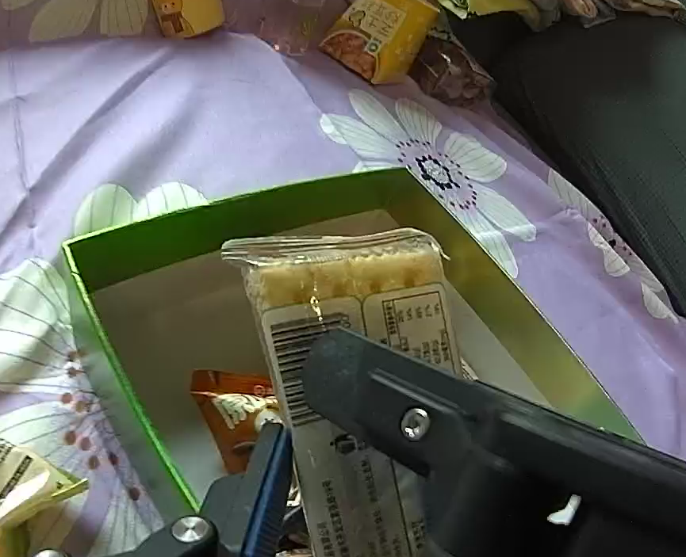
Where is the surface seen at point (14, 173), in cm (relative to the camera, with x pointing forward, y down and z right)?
(25.9, -7.2, -21.3)

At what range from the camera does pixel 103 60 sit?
36.7 cm

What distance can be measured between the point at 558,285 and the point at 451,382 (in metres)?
0.414

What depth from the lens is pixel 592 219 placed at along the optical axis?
1.887 feet

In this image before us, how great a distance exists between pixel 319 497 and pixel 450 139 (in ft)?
1.605

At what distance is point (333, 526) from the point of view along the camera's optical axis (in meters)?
0.107

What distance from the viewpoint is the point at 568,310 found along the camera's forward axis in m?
0.425

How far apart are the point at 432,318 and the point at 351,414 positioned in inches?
1.92

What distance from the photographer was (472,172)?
51.1 cm

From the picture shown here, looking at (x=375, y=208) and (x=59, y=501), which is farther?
(x=375, y=208)

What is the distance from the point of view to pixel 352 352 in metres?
0.094

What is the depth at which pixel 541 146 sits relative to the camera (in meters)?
0.688

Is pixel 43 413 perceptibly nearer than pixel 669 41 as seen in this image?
Yes

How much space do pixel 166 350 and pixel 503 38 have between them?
753mm

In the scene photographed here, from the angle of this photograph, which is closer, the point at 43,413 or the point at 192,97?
the point at 43,413

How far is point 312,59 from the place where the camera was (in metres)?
0.519

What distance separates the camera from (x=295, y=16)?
1.578 ft

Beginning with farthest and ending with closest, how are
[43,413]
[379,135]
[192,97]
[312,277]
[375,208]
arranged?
[379,135] > [192,97] > [375,208] > [43,413] > [312,277]

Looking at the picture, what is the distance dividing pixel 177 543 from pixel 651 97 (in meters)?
0.783

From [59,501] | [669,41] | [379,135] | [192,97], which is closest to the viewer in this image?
[59,501]

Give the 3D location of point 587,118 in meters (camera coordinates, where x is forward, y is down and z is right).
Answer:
(0.639, -0.248, 0.362)

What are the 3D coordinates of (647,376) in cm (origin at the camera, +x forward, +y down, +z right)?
(41.6, 9.5, 30.8)

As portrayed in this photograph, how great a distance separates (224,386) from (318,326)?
10.3 centimetres
